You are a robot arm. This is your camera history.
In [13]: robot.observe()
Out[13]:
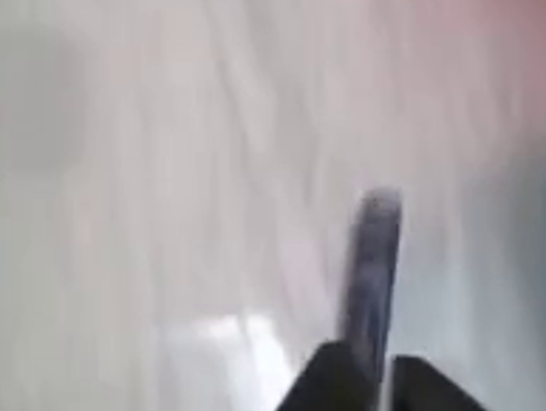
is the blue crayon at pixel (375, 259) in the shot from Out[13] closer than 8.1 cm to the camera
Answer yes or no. No
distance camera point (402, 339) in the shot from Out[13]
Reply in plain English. Close to 18.3 cm.
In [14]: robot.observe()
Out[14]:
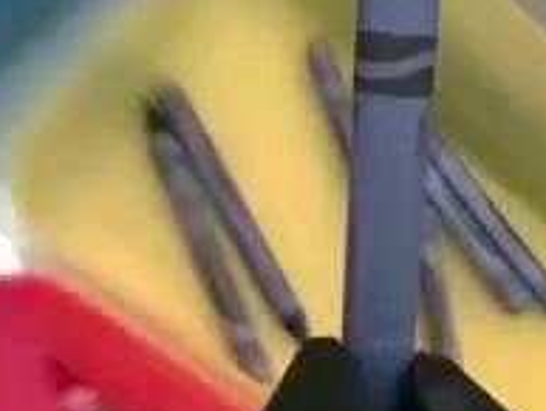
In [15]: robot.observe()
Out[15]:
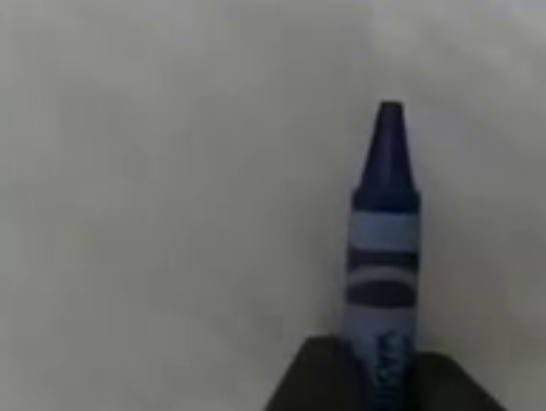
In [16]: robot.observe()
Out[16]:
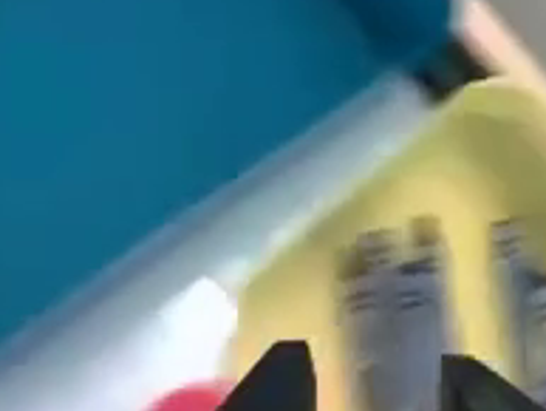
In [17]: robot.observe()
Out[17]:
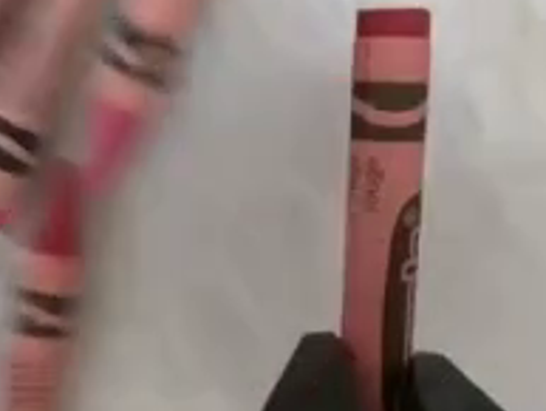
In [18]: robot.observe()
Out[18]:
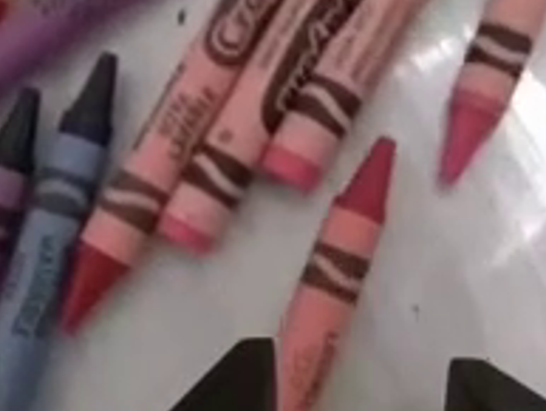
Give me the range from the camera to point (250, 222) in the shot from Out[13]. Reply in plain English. It's 18.6 cm away.
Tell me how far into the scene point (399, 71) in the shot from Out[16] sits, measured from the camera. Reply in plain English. Its depth is about 34.2 cm.
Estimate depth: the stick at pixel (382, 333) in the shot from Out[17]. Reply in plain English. Somewhere near 9.9 cm.
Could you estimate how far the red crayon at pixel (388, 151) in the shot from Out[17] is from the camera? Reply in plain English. The depth is 9.7 cm.
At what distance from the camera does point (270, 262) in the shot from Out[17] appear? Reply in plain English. Looks like 13.0 cm.
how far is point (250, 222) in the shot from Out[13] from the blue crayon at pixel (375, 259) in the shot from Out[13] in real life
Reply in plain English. Close to 2.7 cm.
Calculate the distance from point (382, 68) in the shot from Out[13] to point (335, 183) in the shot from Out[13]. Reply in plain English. I'd say 3.1 cm.
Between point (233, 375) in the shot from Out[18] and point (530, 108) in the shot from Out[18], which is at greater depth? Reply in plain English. The farther one is point (530, 108) in the shot from Out[18].
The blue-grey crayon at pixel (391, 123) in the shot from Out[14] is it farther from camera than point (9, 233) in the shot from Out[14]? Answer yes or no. No
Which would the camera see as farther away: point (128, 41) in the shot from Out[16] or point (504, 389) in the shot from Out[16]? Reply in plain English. That would be point (128, 41) in the shot from Out[16].
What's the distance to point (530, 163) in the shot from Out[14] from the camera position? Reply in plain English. Maybe 28.1 cm.
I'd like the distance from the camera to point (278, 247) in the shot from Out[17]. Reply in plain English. Around 13.0 cm.
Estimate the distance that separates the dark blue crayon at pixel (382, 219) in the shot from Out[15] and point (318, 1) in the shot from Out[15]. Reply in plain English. They're about 2.1 cm apart.
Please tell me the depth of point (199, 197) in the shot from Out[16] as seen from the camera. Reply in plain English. It's 33.3 cm away.
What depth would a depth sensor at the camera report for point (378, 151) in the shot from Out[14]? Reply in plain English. The camera is 9.6 cm from point (378, 151) in the shot from Out[14].
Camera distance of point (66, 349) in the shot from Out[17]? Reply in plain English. I'd estimate 13.1 cm.
